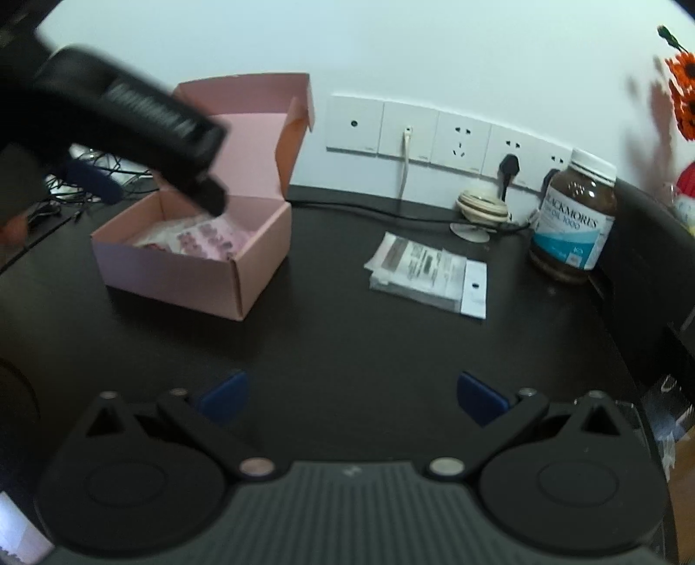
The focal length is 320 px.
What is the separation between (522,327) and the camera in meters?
0.28

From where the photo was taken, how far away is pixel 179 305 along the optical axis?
0.829ft

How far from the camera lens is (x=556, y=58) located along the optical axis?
0.32 meters

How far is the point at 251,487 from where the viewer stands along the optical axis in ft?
0.16

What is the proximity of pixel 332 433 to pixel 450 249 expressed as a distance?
27.7 centimetres

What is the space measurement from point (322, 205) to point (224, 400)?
1.262 ft

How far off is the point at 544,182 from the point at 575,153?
0.16 m

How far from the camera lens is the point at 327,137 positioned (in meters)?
0.48

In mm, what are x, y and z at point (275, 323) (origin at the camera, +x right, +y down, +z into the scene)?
(-60, 21, 252)

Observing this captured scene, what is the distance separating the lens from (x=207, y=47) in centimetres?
40.2

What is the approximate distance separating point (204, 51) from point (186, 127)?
1.784 feet

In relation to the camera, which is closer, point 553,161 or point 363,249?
point 363,249

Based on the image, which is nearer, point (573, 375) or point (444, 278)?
point (573, 375)

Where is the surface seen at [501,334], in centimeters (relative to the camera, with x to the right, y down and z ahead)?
(13.5, 3.3, 26.5)

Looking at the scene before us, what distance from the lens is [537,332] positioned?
0.27m

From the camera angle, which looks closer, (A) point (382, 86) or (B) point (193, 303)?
(B) point (193, 303)

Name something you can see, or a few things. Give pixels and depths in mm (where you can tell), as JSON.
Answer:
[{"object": "open pink box", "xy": [183, 278], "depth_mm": 233}, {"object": "clear plastic packet", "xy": [428, 267]}, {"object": "press-on nail sheet", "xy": [209, 239], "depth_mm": 276}]

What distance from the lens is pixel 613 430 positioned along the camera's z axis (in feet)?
0.20
